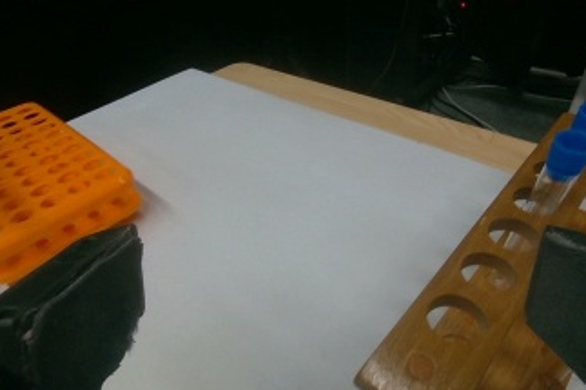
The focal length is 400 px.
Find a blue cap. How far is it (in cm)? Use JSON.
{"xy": [572, 149], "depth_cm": 17.3}
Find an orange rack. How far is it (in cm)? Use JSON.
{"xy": [51, 187], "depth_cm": 31.9}
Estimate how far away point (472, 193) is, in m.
0.339
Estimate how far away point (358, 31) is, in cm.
147.3
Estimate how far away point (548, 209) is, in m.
0.191
